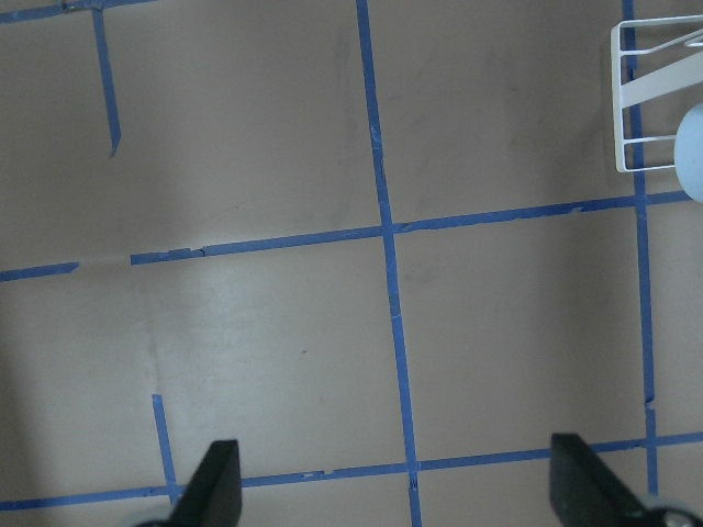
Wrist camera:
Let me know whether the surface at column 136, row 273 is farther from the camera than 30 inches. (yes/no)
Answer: no
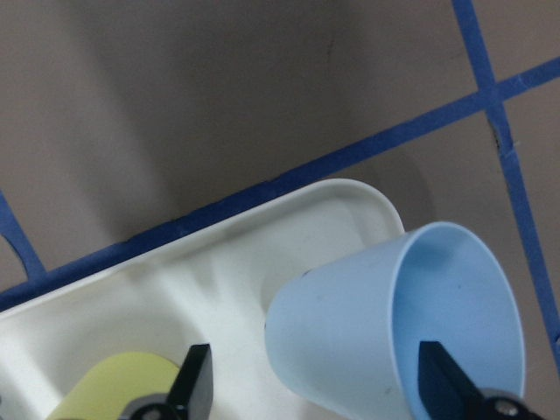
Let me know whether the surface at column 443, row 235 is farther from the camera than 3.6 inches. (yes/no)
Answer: yes
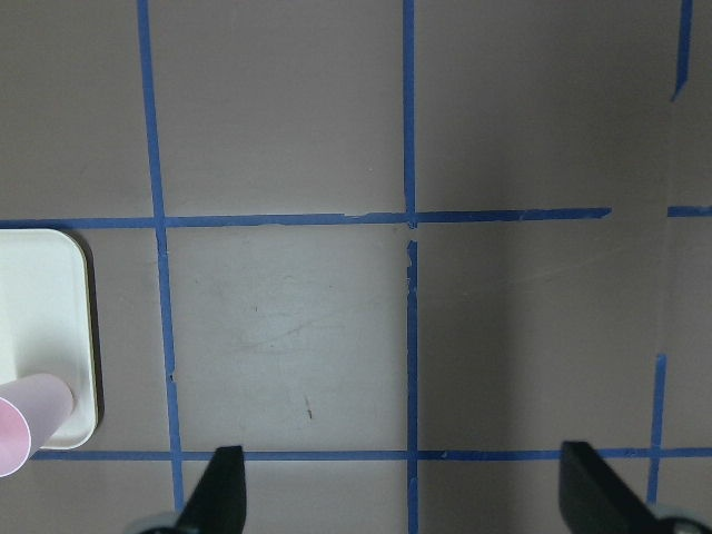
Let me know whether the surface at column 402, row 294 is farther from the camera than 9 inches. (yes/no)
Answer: yes
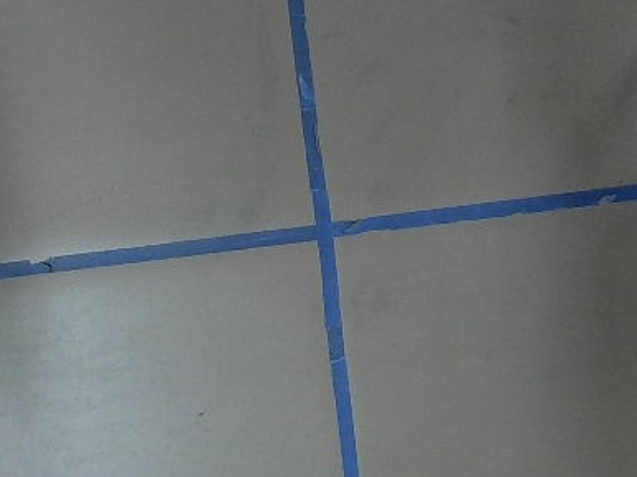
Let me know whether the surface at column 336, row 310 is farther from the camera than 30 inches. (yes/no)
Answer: no
